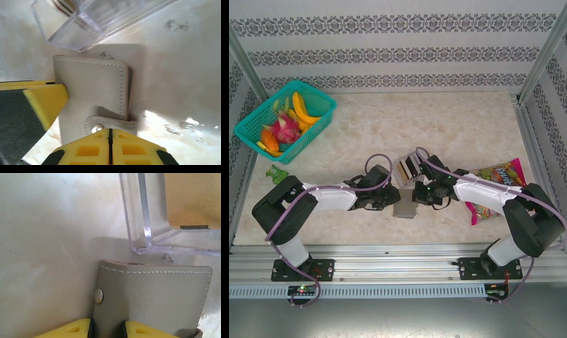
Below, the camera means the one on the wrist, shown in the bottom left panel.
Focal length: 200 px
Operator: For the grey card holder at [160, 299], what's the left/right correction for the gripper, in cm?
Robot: Right by 2.5 cm
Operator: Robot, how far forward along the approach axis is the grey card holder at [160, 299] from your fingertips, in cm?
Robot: ~0.7 cm
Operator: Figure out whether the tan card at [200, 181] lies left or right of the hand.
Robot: Right
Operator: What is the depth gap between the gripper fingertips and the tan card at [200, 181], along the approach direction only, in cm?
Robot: ~2.5 cm
